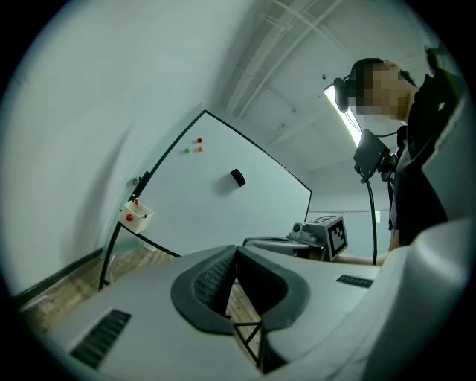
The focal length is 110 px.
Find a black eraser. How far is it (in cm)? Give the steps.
Position in the image: (236, 176)
Edges: (233, 169), (243, 184)
Size in pixels = √((243 - 233)² + (184 - 169)²) = 18 px
True size ≈ 10.4 cm
Depth = focal length × true size / size in pixels = 110 × 10.4 / 18 = 63.6 cm
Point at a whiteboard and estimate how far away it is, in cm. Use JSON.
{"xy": [222, 200], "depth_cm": 62.4}
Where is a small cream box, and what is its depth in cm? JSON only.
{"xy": [137, 216], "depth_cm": 37.1}
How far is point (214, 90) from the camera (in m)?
1.467
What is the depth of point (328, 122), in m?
1.729
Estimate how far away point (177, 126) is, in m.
1.199
